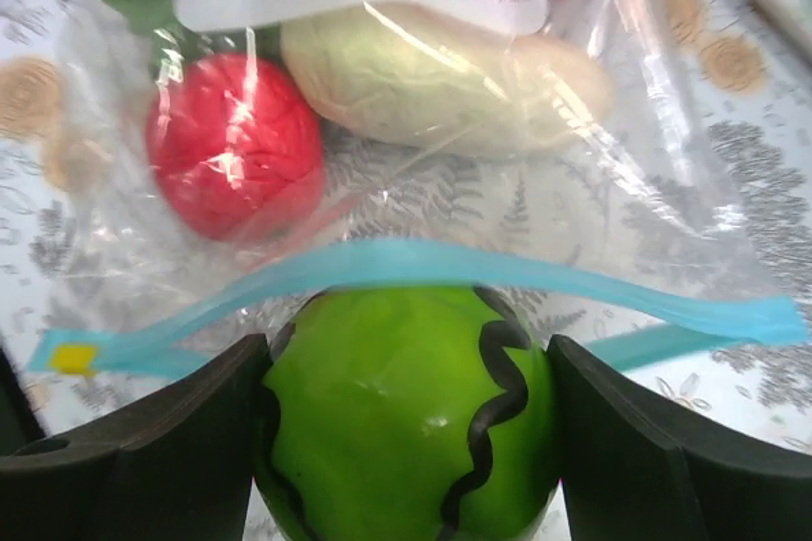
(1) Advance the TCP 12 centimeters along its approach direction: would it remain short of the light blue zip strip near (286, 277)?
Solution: No
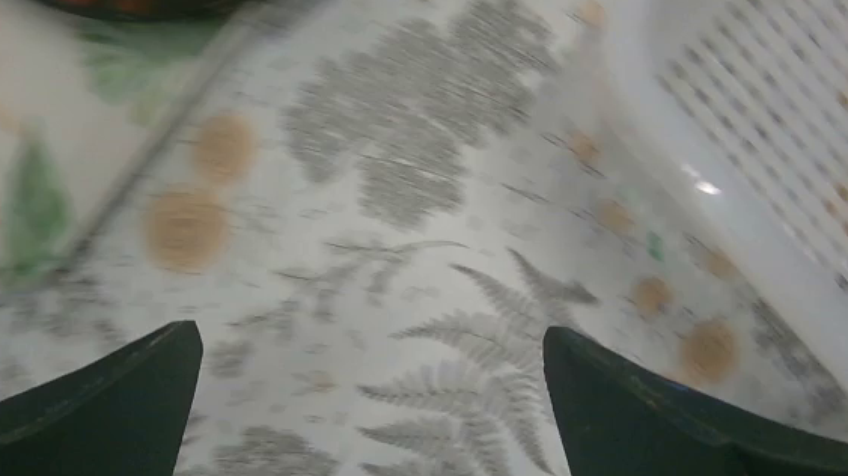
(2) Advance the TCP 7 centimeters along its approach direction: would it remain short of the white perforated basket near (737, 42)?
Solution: Yes
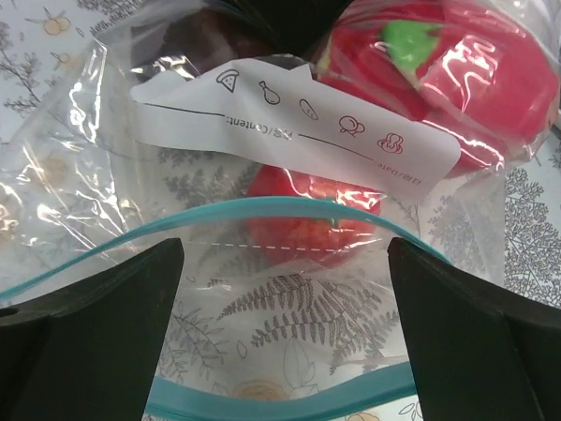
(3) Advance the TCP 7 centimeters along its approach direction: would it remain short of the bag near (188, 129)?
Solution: No
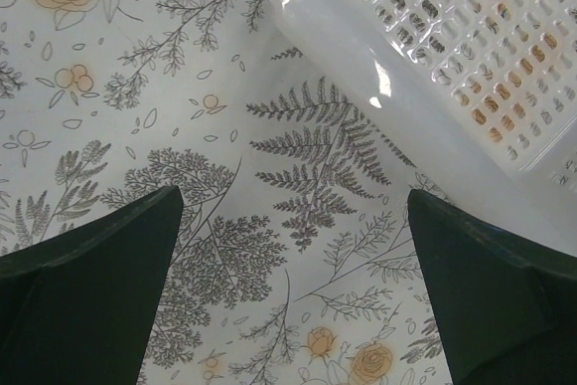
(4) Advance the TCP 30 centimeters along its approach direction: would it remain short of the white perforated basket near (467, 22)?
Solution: No
